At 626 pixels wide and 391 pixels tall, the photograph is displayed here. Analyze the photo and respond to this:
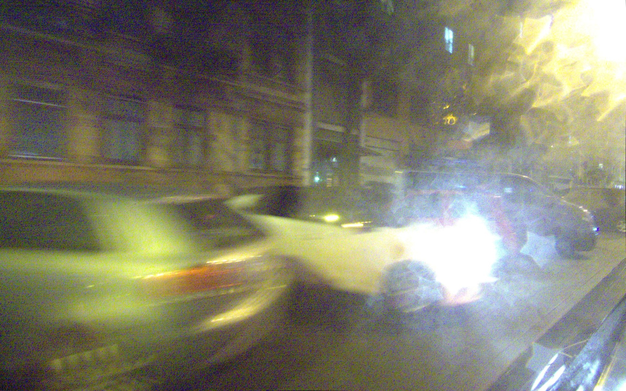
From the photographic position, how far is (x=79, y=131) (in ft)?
29.7

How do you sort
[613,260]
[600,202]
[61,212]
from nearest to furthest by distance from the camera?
[61,212]
[613,260]
[600,202]

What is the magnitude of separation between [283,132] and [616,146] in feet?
291

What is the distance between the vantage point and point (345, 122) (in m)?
10.6

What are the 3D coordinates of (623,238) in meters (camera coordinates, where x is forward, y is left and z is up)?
(10.81, -10.50, -1.50)

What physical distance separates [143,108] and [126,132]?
523 cm

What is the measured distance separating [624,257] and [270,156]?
36.3 feet

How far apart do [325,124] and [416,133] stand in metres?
7.55

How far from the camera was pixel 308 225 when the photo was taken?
4.30 meters

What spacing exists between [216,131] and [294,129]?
369 cm

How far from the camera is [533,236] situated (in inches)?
301

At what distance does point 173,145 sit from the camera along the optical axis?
596 inches

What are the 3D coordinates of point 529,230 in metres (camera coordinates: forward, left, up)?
(7.69, -5.23, -0.88)

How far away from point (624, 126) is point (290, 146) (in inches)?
3995

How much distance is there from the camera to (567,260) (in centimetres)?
715

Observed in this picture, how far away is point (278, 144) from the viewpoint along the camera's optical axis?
15668 millimetres

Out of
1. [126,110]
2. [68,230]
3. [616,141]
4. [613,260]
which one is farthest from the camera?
[616,141]

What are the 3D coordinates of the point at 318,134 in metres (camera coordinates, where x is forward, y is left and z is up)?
(15.36, -0.44, 2.64)

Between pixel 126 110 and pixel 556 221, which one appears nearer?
pixel 556 221

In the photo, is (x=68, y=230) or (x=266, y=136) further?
(x=266, y=136)

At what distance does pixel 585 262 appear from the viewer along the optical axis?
22.9 feet

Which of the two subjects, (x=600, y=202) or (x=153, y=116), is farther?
(x=600, y=202)

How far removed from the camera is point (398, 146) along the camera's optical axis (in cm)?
1914
